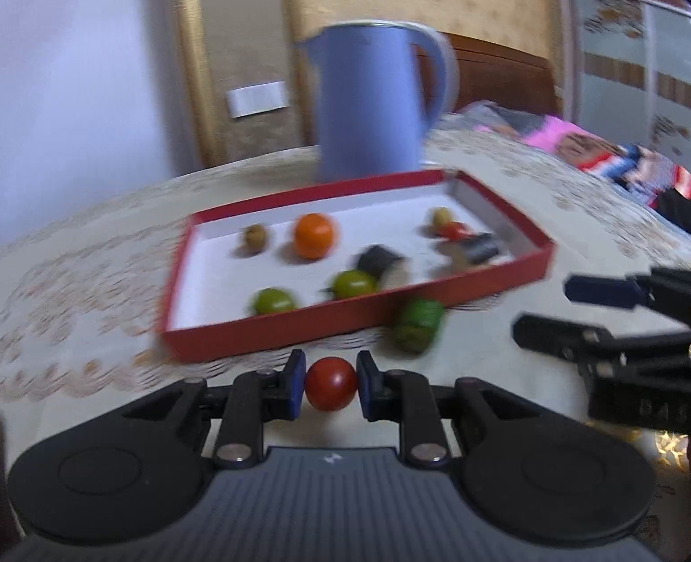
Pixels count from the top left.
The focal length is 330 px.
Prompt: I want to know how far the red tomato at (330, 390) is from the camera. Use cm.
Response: 12.1 centimetres.

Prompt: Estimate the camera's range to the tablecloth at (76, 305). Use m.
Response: 0.270 metres.

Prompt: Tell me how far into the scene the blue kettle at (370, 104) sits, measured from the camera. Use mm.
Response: 370 millimetres.

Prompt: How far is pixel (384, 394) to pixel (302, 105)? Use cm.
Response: 108.7 centimetres.

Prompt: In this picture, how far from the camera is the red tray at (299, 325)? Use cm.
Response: 20.8 centimetres.

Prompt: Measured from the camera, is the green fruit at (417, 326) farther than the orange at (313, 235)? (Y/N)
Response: N.

